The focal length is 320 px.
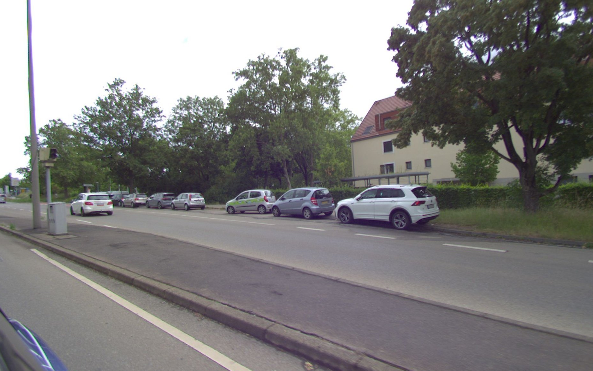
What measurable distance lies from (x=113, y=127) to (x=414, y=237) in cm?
3903

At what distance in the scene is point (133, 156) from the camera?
42.0 m

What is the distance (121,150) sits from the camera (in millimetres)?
45418

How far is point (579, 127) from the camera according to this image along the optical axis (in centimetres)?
1128

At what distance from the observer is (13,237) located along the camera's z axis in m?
11.3

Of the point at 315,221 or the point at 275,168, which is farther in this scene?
the point at 275,168

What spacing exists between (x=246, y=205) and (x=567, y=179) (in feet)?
52.5

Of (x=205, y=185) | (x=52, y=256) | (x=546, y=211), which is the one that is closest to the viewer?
(x=52, y=256)

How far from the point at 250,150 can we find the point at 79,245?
33.0 m

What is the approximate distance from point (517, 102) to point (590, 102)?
1.86 m

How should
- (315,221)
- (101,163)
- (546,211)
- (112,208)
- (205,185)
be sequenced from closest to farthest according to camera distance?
(546,211)
(315,221)
(112,208)
(101,163)
(205,185)

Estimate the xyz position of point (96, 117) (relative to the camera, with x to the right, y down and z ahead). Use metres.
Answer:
(-24.27, -7.92, 38.39)

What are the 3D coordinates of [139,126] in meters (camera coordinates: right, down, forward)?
(-19.53, -7.08, 39.66)

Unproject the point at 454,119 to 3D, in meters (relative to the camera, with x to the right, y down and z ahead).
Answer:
(6.35, -2.58, 12.97)

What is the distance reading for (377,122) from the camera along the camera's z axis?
41.7 m

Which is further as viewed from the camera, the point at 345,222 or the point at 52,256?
the point at 345,222

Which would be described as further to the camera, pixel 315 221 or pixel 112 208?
pixel 112 208

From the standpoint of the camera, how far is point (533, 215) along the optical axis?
12.3 m

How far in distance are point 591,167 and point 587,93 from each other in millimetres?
20599

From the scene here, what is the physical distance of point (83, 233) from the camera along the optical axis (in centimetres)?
1163

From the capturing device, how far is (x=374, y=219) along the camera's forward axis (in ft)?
42.7

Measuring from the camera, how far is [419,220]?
11.7m

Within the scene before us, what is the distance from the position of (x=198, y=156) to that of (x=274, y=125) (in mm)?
11401
